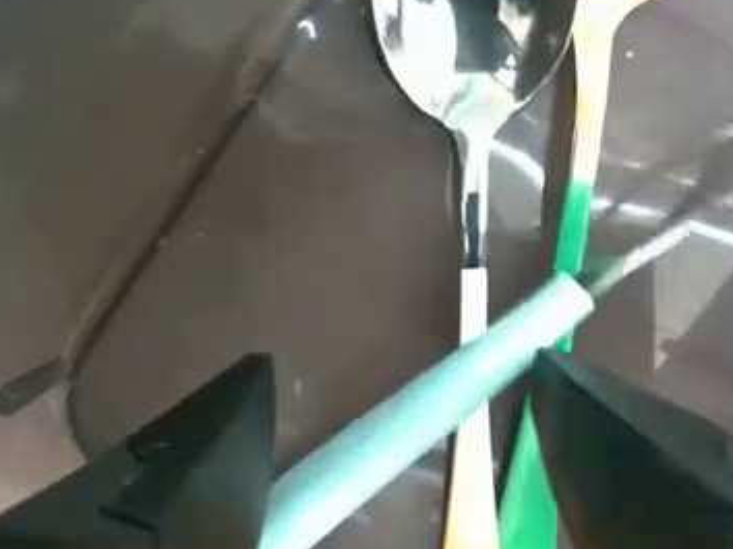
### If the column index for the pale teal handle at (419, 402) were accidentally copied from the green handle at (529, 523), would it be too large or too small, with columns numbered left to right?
too large

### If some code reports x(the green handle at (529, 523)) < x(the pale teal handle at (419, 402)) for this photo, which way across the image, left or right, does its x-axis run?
left

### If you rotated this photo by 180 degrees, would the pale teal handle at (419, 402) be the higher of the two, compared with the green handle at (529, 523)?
no

